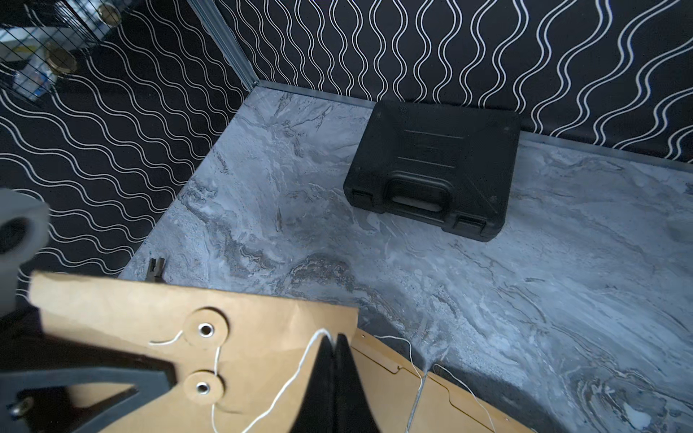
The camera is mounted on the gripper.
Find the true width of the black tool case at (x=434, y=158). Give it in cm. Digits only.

23.0

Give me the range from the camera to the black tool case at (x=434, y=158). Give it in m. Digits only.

0.375

